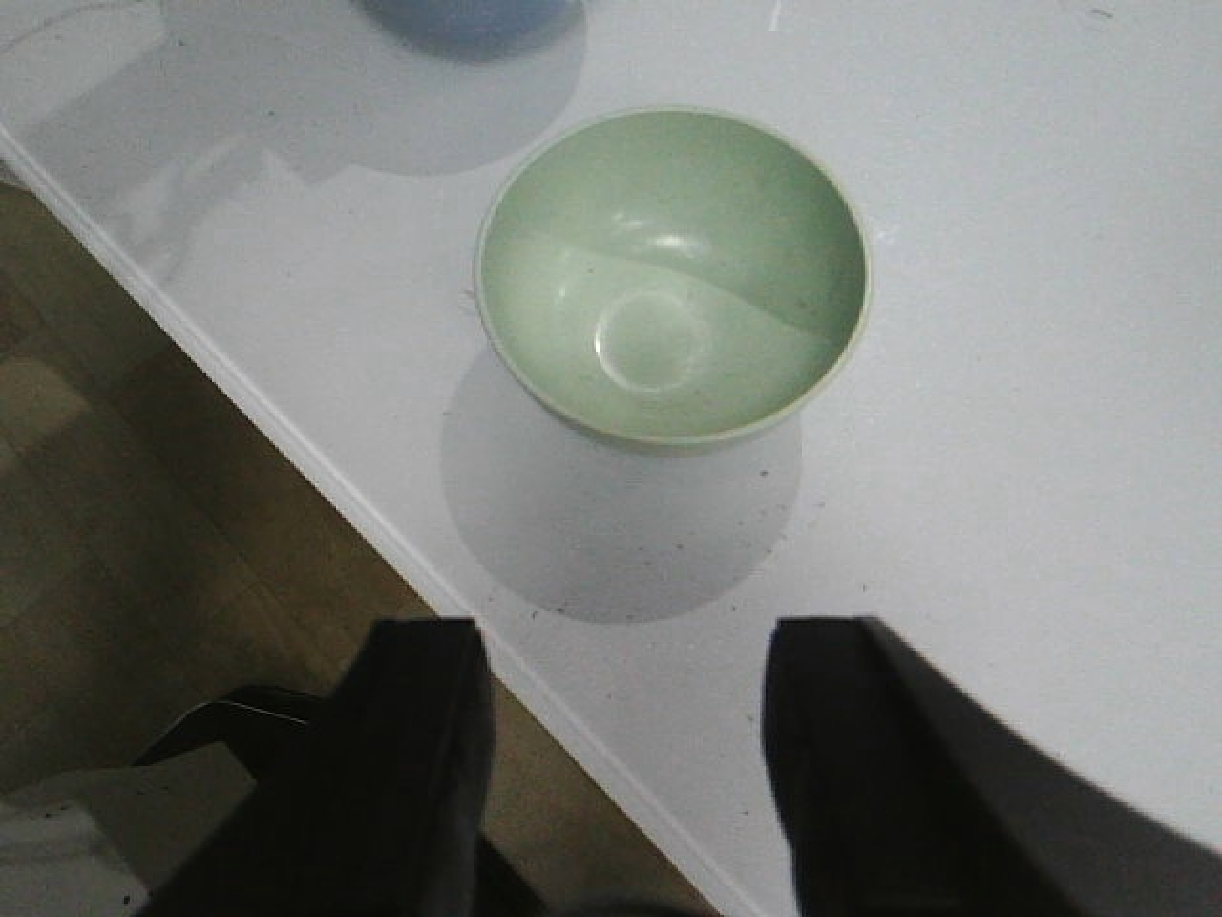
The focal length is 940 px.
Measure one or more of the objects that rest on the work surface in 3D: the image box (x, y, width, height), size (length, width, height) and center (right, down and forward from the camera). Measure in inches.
1. light green bowl: [477, 109, 390, 338], [5.0, 4.3, 2.5], [0.9, -2.4, 13.6] in

